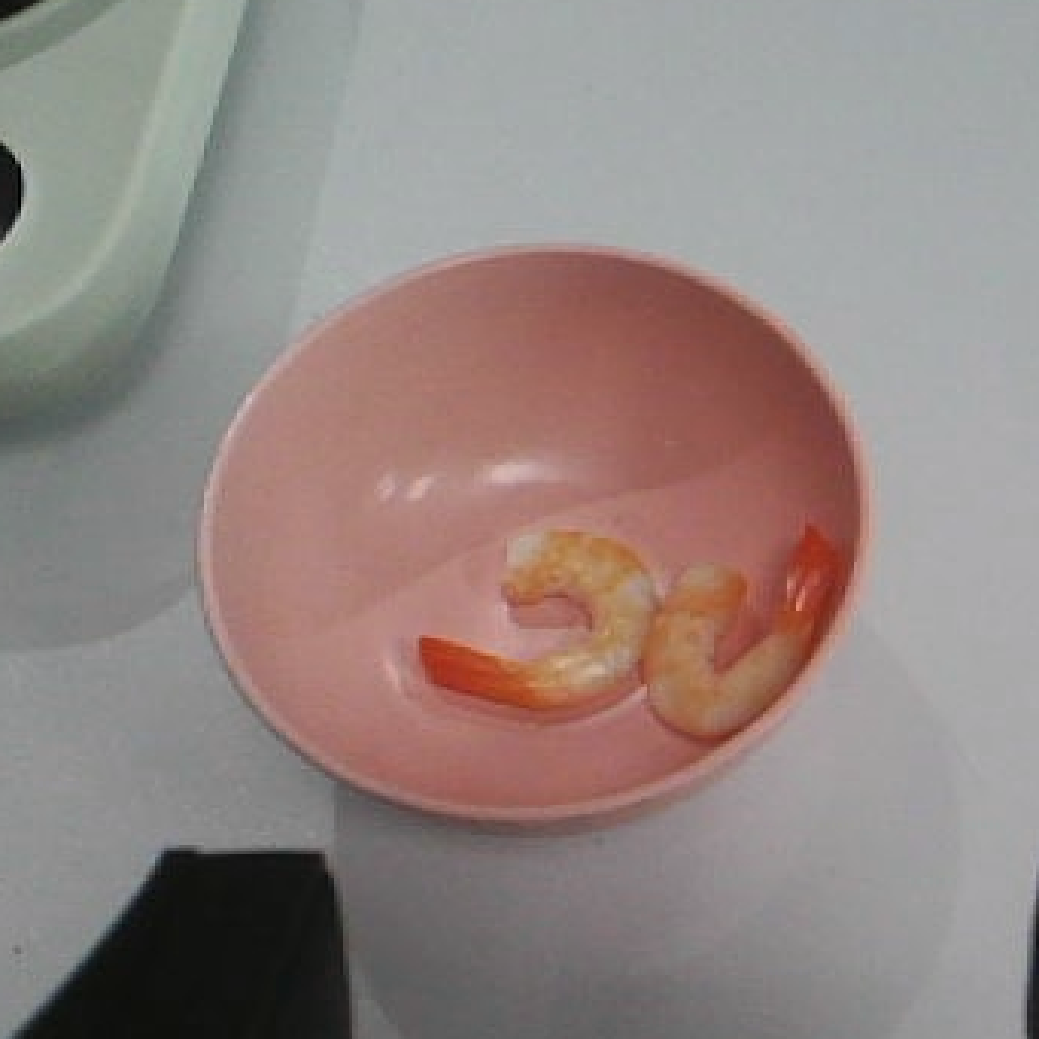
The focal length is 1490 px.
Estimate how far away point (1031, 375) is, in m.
0.384
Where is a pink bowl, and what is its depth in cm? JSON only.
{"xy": [505, 390], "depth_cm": 34.7}
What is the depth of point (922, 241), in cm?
40.7
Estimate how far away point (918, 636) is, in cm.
34.9
